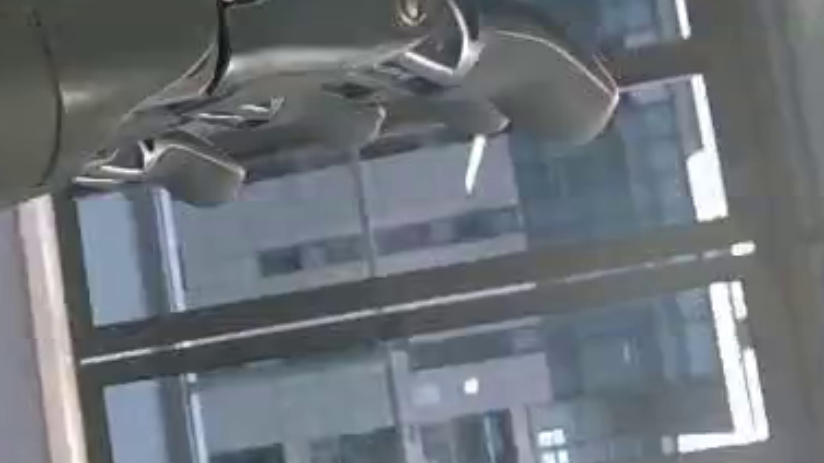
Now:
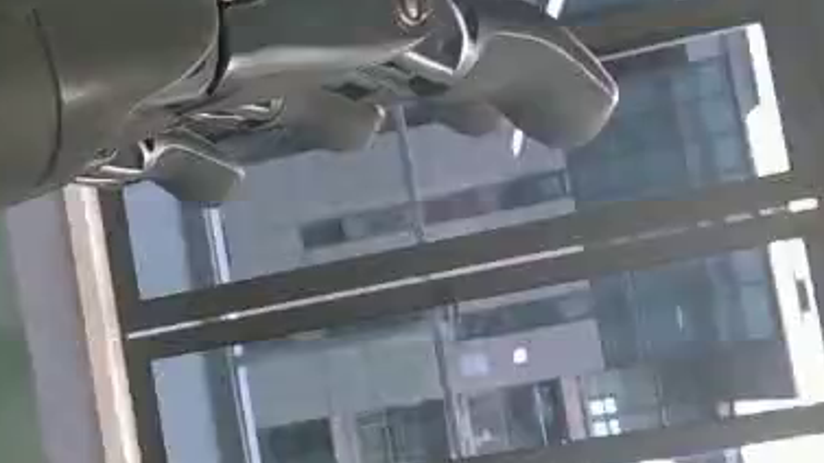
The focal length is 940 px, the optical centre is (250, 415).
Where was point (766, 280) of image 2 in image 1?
[707, 319]
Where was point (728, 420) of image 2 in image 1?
[672, 455]
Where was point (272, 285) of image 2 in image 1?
[226, 313]
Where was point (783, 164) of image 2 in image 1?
[722, 209]
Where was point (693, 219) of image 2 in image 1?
[639, 259]
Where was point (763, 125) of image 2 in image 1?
[704, 170]
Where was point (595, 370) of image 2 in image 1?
[544, 402]
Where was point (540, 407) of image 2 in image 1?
[490, 438]
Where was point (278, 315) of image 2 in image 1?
[232, 344]
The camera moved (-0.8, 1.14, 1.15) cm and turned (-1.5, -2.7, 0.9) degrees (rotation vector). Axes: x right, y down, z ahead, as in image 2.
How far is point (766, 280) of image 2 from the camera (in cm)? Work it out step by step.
In image 1: (707, 319)
Lens distortion: small
Corrected for the turn = (707, 319) rotated by (1.5, 2.7, -0.9) degrees = (763, 284)
Disparity in y = 284 - 280 = 4 px, too small to triangulate
Depth ≈ 244.8 cm
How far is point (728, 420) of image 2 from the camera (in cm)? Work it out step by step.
In image 1: (672, 455)
Lens distortion: small
Corrected for the turn = (672, 455) rotated by (1.5, 2.7, -0.9) degrees = (727, 424)
Disparity in y = 424 - 420 = 4 px, too small to triangulate
Depth ≈ 247.9 cm
